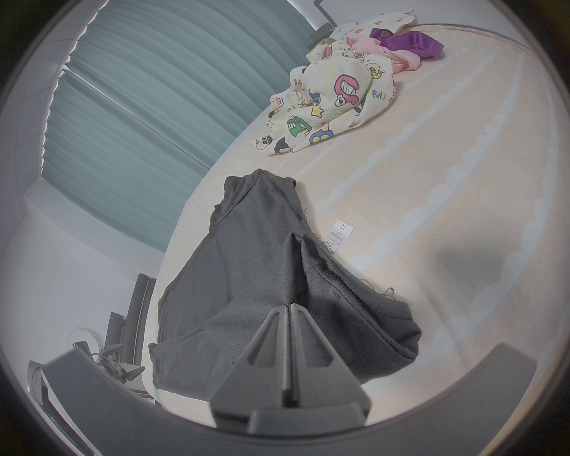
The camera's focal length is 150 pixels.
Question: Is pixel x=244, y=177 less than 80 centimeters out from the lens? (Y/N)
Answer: Y

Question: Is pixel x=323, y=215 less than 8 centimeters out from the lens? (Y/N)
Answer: N

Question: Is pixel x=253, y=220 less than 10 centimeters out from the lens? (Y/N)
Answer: N

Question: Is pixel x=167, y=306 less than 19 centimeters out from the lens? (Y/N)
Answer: N

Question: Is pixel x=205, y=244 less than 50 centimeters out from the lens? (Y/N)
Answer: Y

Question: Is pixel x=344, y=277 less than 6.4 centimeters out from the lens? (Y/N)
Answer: N

